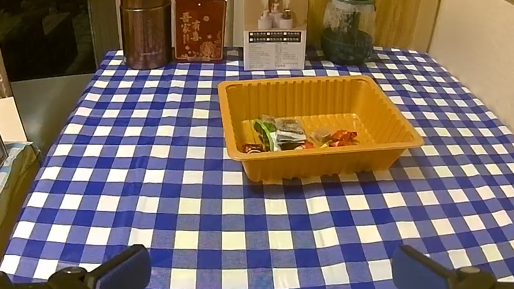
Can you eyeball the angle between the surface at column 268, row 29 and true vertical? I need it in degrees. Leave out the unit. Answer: 1
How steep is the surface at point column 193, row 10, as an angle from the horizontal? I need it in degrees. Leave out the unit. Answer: 89
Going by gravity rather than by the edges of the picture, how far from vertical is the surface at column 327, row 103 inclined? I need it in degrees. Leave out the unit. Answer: 14
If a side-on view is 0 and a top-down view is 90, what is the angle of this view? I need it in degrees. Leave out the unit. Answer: 36
